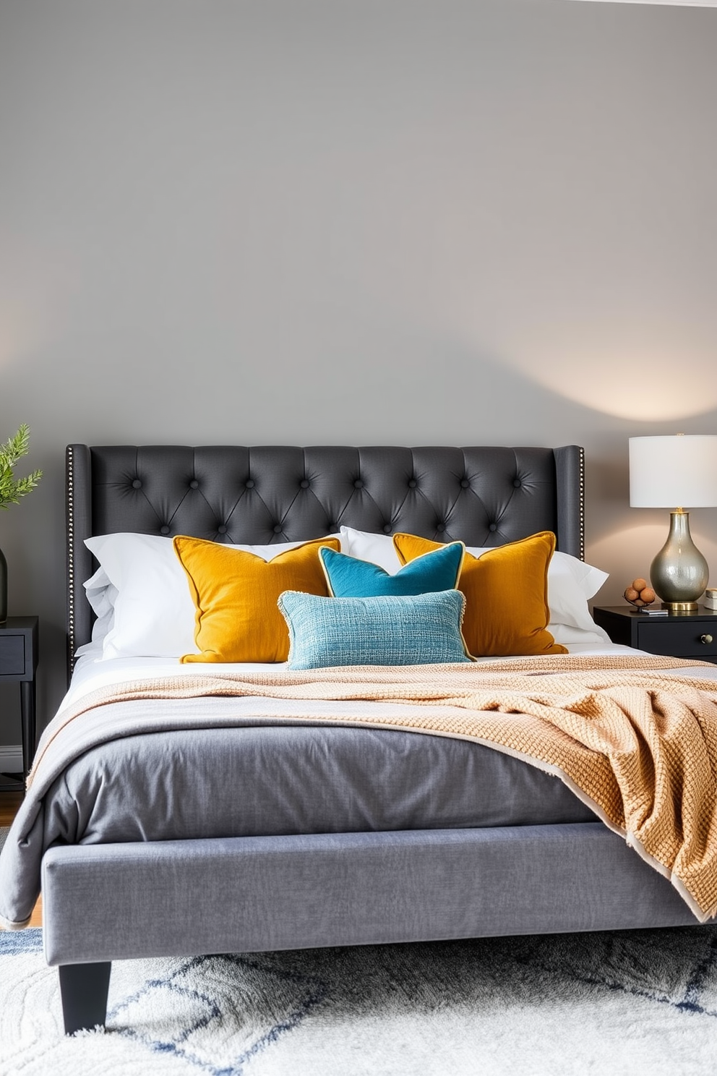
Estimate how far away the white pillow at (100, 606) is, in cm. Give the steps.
Edges: (101, 567), (89, 654)
Physical size ≈ 28.2 cm
Size in pixels = sqrt((101 - 89)^2 + (654 - 567)^2) = 88 px
Focal length ≈ 960 px
Distance from the camera = focal length * physical size / size in pixels = 960 * 28.2 / 88 = 307.6 cm
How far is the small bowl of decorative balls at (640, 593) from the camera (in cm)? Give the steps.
Edges: (632, 581), (653, 603)
Physical size ≈ 10.5 cm
Size in pixels = sqrt((653 - 632)^2 + (603 - 581)^2) = 30 px
Distance from the camera = focal length * physical size / size in pixels = 960 * 10.5 / 30 = 336.0 cm
